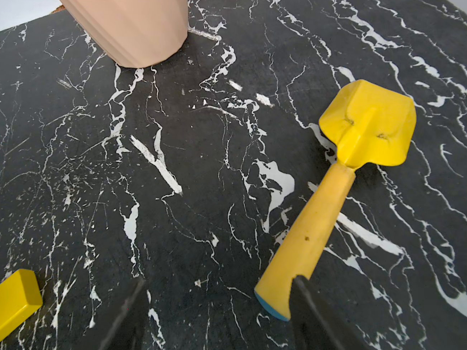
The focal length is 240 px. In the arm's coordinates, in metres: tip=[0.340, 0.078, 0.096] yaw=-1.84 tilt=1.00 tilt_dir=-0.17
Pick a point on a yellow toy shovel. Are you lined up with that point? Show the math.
Yellow toy shovel: pixel (324, 216)
Where the gripper would land if lowered straight down: (238, 293)
Offset right in the image ~ 0.059 m
Offset up in the image ~ 0.041 m
Image right, in the arm's axes = (cos(yaw), sin(yaw)) = (cos(-1.84), sin(-1.84)) = (-0.266, -0.964)
Image up, in the arm's axes = (-sin(yaw), cos(yaw)) = (0.964, -0.266)
Move = offset right * image right + offset up * image up = 0.059 * (-0.266, -0.964) + 0.041 * (0.964, -0.266) = (0.024, -0.068) m
Target = tip + move = (0.340, 0.078) + (0.024, -0.068) = (0.364, 0.010) m
Length of the move = sqrt(0.024**2 + (-0.068)**2) = 0.072 m
Lined up (within 0.02 m)? 0.072 >= 0.02, so no
